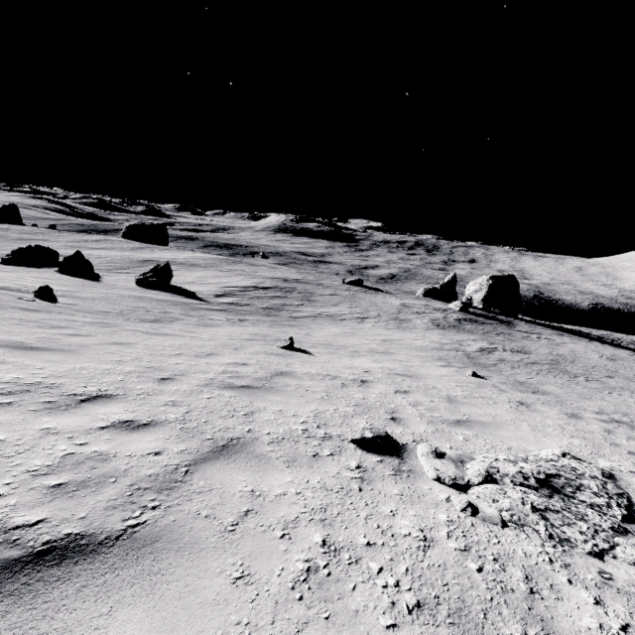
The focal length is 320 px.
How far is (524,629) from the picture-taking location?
1816 mm

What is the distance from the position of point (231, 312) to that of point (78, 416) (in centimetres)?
1677

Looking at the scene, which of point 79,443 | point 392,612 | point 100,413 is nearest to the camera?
point 392,612

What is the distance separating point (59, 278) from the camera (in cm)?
2377

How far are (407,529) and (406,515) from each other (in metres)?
0.20

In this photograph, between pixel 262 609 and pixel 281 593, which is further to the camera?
pixel 281 593

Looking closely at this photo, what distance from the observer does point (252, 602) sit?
1.74m

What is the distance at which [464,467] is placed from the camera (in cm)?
377

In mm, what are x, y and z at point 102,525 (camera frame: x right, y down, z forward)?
(-1426, 1380, 2107)

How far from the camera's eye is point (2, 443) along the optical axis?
2.86m

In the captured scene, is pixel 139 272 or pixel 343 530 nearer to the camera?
pixel 343 530

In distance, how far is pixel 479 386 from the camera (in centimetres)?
986

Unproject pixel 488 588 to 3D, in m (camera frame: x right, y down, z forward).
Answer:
(1.12, 1.78, 2.08)

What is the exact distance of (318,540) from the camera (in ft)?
7.59

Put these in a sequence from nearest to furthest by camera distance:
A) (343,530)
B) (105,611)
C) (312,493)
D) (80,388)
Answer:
(105,611) < (343,530) < (312,493) < (80,388)

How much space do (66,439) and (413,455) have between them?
12.7 feet

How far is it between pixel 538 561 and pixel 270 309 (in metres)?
22.3

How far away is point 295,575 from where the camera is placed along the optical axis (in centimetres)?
196

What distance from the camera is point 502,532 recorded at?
2.73 metres

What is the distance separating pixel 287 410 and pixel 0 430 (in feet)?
10.9

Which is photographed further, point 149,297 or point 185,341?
point 149,297

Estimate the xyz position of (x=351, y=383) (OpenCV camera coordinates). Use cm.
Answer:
(86, 166, 799)

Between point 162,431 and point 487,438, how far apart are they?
4899 mm
